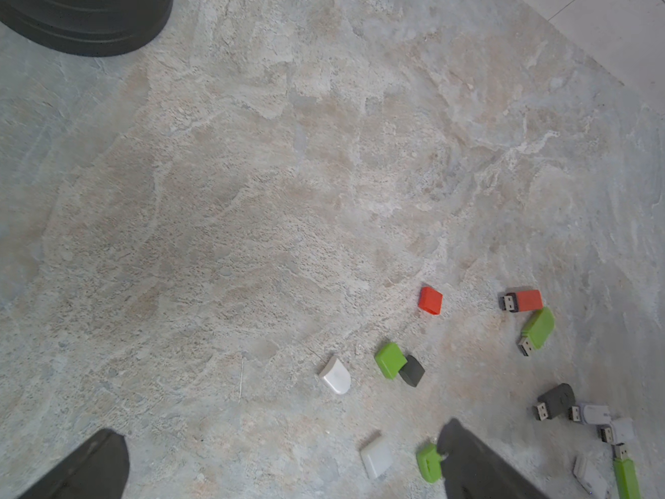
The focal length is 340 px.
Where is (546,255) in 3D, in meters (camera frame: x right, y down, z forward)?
(0.213, 0.005, 0.379)

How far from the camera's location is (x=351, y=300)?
243 mm

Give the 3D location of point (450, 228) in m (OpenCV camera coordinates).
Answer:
(0.099, -0.017, 0.310)

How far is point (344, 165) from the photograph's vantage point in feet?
0.854

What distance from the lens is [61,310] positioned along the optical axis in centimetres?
14.9

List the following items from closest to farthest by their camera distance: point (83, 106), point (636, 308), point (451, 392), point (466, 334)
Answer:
point (83, 106), point (451, 392), point (466, 334), point (636, 308)

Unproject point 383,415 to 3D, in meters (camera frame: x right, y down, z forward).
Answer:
(0.033, 0.107, 0.240)

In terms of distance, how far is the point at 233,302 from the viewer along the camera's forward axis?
0.197m

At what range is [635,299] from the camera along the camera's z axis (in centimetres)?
45.9

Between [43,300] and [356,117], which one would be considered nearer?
[43,300]

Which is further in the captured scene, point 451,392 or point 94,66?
point 451,392

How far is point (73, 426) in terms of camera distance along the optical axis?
14.5 centimetres

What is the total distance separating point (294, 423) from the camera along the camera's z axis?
205mm

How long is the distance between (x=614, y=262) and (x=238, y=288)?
45.7 centimetres

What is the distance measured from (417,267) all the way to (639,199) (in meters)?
0.417

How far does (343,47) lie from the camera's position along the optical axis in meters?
0.280

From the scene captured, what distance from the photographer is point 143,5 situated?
7.35 inches

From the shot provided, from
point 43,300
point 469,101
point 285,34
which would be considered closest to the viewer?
point 43,300

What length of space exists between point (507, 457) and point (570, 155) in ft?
1.062

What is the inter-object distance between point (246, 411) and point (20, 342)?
11.7 centimetres

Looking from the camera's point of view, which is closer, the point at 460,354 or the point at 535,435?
the point at 460,354

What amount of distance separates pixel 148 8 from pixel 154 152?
83 mm

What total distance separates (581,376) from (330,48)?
0.374 metres
